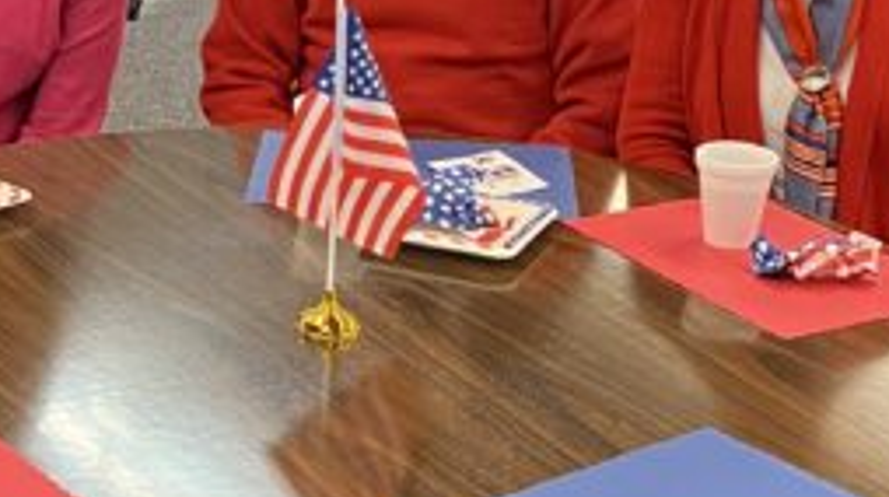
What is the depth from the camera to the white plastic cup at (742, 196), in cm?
180.7
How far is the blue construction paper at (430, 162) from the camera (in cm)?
205.5
